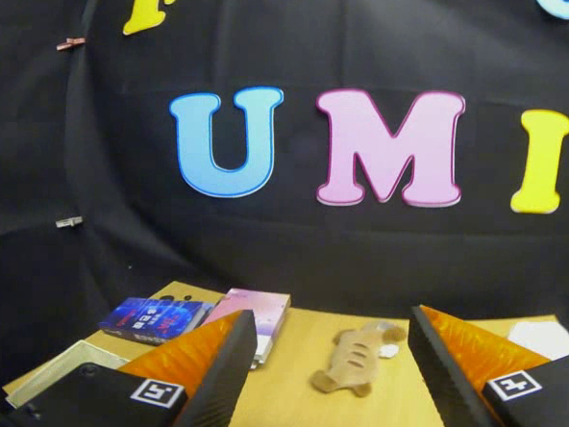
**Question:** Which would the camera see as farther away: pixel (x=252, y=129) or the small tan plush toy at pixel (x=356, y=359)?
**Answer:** My answer is pixel (x=252, y=129).

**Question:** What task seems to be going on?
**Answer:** Possibly picking up items from a table

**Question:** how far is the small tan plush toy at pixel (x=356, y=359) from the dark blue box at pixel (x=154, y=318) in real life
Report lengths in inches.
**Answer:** Around 19.1 inches.

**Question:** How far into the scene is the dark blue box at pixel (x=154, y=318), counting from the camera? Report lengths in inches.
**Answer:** It's 27.6 inches away.

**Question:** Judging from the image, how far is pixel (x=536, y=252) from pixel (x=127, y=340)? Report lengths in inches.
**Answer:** approx 43.0 inches

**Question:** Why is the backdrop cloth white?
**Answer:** It isn't white; it's black.

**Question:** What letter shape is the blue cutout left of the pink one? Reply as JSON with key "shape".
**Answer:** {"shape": "U"}

